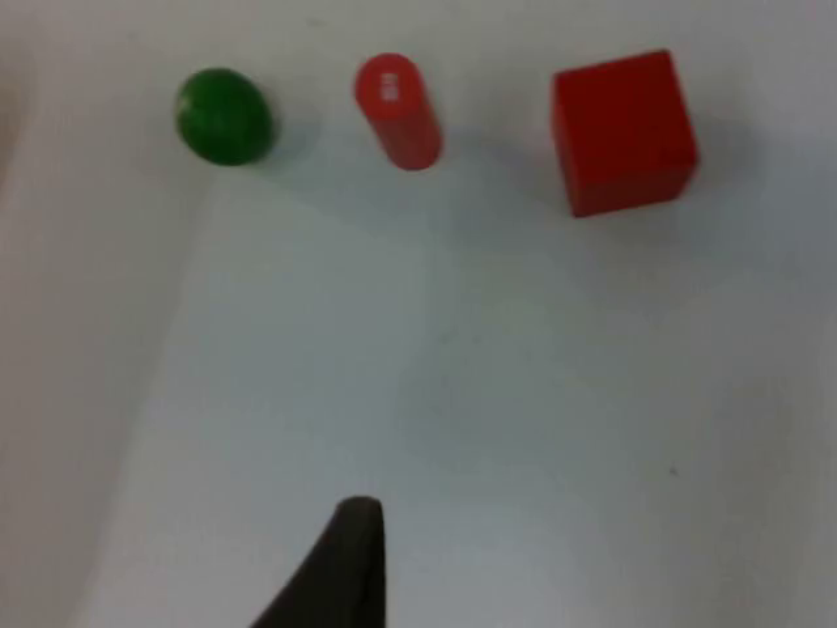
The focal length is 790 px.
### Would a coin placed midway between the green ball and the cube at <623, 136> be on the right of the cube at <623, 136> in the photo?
no

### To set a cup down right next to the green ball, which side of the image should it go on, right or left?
left

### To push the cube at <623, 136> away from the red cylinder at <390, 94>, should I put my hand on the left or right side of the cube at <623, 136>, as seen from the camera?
left

